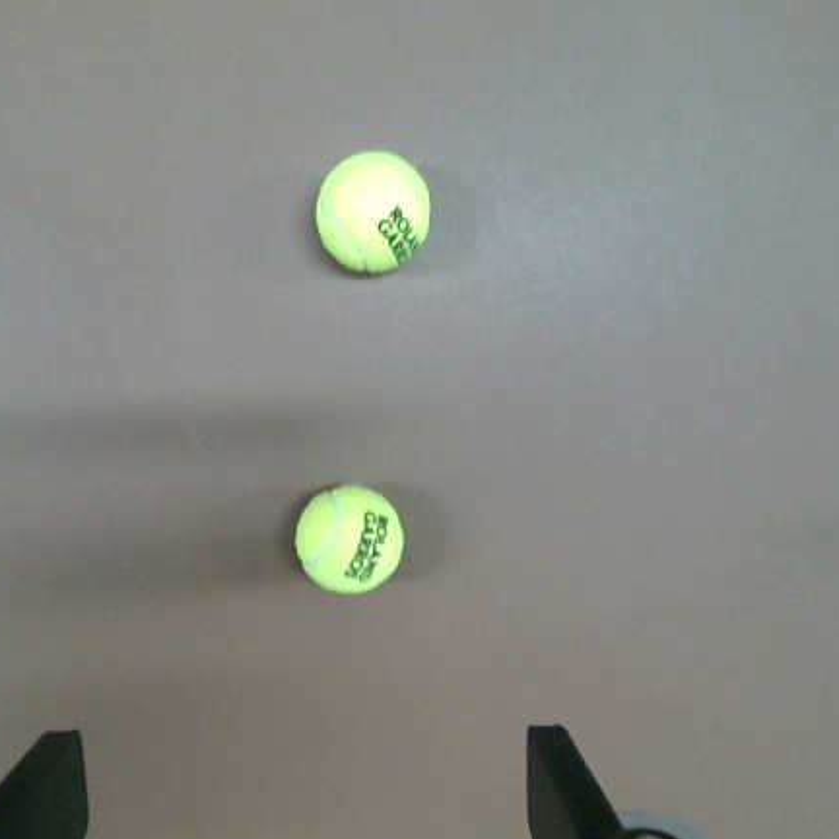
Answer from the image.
Give the fingertip-relative position of the tennis ball near (x=375, y=199), gripper frame. Answer in a sentence.
The move that takes the tool tip to the tennis ball near (x=375, y=199), in its own frame, is 2.4 cm to the right, 18.1 cm up and 28.1 cm forward.
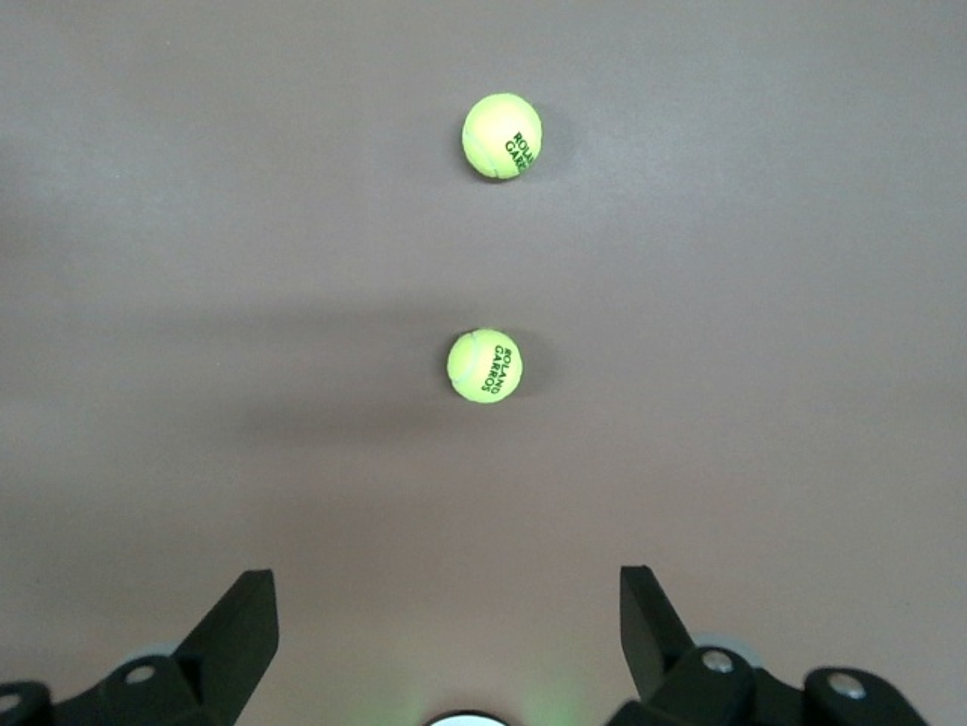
Give the fingertip-relative position of the tennis ball near (x=502, y=127), gripper frame. Answer in a sentence.
The move that takes the tool tip to the tennis ball near (x=502, y=127), in its own frame, is 2.6 cm to the right, 21.6 cm up and 33.9 cm forward.
